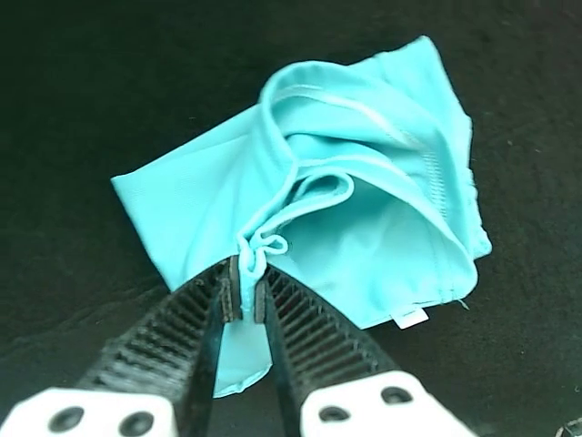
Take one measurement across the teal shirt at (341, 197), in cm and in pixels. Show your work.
Real span ≈ 15.5 cm
Endpoints: (167, 282), (470, 135)
Apparent span = √((470 - 167)² + (282 - 135)²) = 337 px
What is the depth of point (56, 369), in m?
0.23
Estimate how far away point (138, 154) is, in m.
0.21
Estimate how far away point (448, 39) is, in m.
0.20
